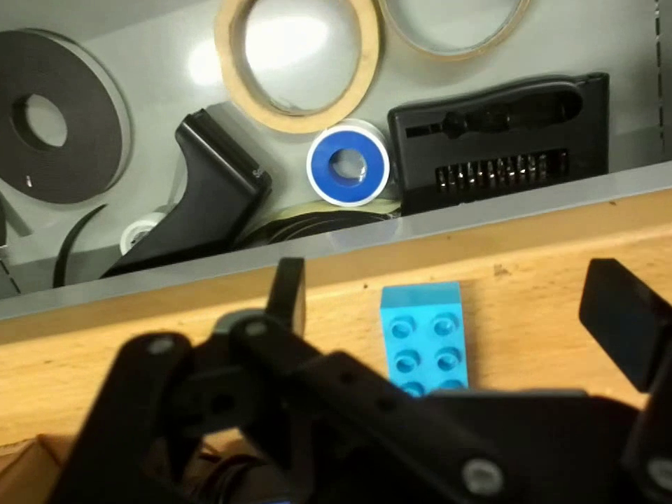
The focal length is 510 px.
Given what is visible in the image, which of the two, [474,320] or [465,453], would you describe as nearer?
[465,453]

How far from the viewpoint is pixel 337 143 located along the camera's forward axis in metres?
0.340

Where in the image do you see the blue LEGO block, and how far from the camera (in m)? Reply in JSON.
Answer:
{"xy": [425, 339], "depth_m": 0.217}

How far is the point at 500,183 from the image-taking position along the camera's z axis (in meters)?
0.331

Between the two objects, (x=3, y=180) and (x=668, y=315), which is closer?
(x=668, y=315)

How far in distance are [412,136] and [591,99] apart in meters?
0.107

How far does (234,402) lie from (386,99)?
0.861 ft

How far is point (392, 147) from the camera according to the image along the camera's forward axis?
0.346 metres

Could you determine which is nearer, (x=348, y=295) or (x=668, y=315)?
(x=668, y=315)

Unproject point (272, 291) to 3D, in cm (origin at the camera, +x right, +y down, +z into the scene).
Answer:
(-1.6, 1.0, 13.4)

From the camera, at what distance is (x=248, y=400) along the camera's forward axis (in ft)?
0.384

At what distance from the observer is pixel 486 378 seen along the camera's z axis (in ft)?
0.805

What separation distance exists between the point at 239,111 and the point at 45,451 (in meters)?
0.243

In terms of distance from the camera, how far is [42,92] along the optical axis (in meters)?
0.362

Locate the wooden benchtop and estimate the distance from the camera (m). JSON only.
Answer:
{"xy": [533, 307], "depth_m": 0.225}

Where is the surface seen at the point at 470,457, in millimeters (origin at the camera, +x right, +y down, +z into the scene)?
(18, 28, 69)

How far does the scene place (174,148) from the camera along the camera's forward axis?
1.214 feet

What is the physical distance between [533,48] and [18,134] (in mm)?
356

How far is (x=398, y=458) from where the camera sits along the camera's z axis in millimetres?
73
